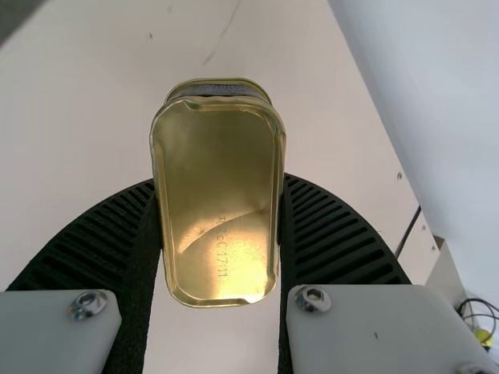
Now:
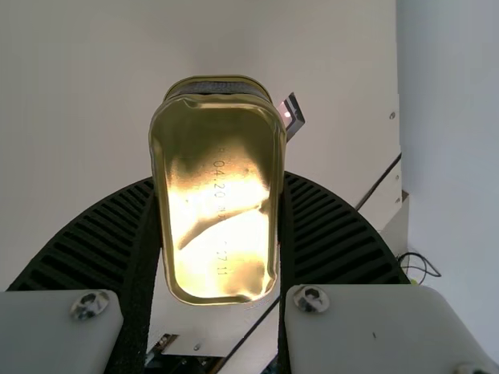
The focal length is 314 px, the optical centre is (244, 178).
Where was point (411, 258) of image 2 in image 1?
[473, 304]
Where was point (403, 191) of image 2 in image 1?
[437, 237]
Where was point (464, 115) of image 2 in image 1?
[463, 164]
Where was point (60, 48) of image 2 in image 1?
hidden
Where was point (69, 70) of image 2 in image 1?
hidden
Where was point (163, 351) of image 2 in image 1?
out of view
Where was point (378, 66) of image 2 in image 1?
[371, 143]
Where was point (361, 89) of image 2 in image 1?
[362, 165]
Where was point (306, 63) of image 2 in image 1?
[309, 160]
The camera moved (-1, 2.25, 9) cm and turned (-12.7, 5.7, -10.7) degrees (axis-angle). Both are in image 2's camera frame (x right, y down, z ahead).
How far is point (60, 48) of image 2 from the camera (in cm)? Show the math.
Match in image 1: hidden, so can't triangulate
Depth by eye ≈ 21.1 cm
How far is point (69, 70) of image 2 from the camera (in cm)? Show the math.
Match in image 1: hidden, so can't triangulate
Depth by eye ≈ 22.1 cm
